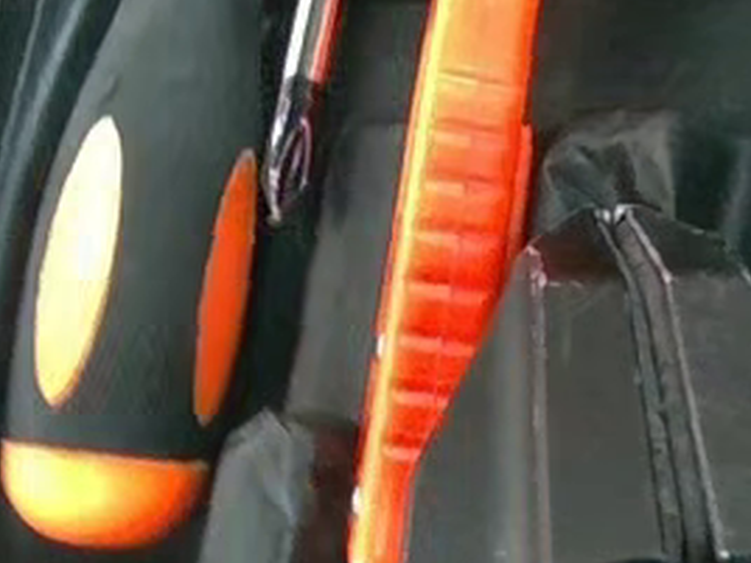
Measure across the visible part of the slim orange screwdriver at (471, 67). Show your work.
True size ≈ 1.1 cm
Opposite edges: (421, 60), (535, 77)
Apparent size = √((535 - 421)² + (77 - 60)²) = 115 px
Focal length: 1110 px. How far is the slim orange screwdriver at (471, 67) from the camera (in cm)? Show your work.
Depth = focal length · true size / apparent size = 1110 · 1.1 / 115 = 10.6 cm
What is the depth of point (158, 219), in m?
0.120
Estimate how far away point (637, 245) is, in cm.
8.3
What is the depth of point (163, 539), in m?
0.119
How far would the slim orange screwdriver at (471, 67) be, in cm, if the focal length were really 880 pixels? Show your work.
Depth = focal length · true size / apparent size = 880 · 1.1 / 115 = 8.4 cm
